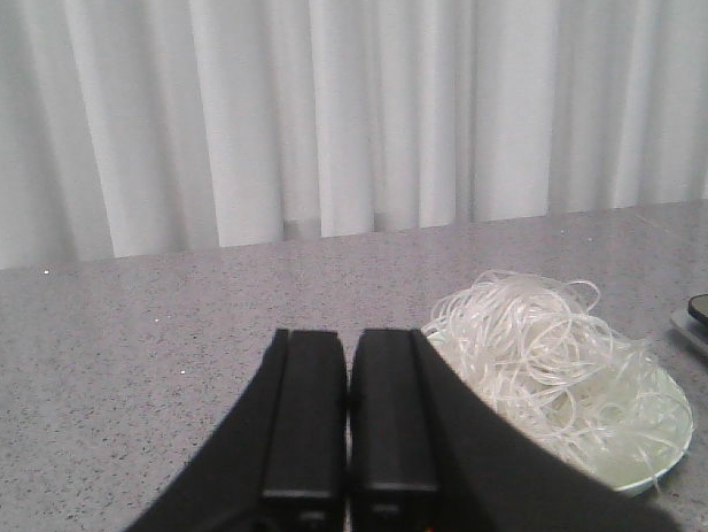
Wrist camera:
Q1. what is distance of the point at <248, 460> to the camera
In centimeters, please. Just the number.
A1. 7.5

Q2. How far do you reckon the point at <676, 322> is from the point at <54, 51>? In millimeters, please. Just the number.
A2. 702

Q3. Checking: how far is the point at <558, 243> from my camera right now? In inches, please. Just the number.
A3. 26.2

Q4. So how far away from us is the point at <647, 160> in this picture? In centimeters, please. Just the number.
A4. 76.9

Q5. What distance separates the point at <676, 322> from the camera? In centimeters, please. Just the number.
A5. 45.6

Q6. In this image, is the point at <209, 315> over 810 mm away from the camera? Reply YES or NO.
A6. NO

